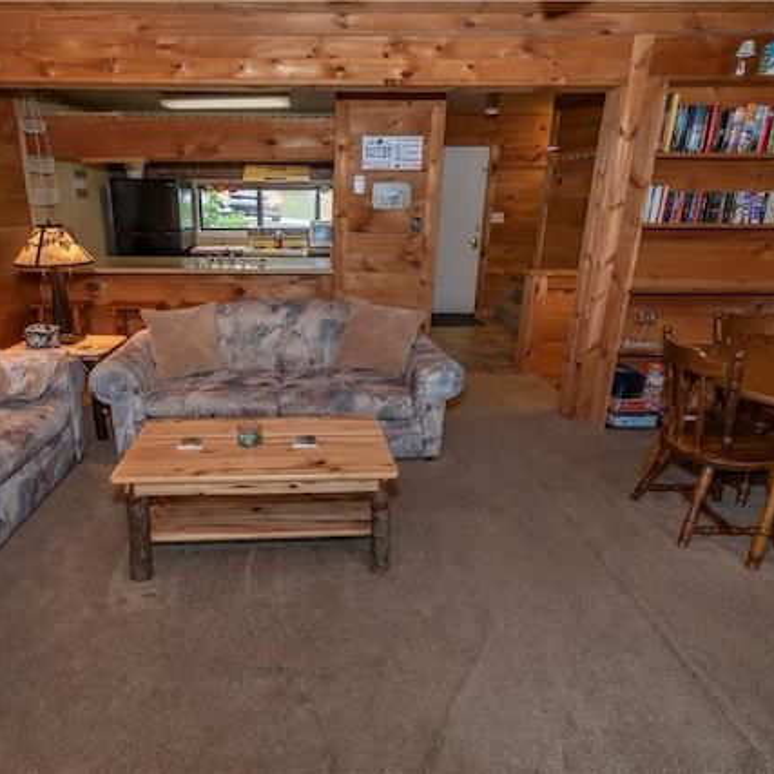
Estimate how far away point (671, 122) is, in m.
3.104
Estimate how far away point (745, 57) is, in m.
3.061
